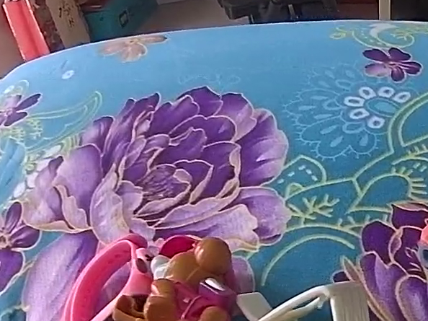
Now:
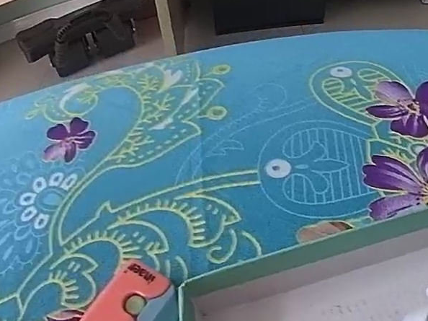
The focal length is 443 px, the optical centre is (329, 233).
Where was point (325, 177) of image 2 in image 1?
out of view
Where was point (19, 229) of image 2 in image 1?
[348, 124]
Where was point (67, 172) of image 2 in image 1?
[397, 89]
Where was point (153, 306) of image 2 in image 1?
out of view
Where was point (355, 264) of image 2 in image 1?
out of view
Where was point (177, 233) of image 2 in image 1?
out of view
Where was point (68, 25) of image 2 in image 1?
out of view
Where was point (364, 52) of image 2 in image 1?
out of view
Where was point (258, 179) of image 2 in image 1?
out of view
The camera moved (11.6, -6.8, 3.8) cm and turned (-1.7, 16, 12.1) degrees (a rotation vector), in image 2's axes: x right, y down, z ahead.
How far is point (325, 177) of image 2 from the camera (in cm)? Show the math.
In image 1: out of view, so can't triangulate
Estimated depth ≈ 26.1 cm
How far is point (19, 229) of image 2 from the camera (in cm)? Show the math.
In image 1: (348, 124)
Lens distortion: too large to triangulate
Estimated depth ≈ 23.1 cm
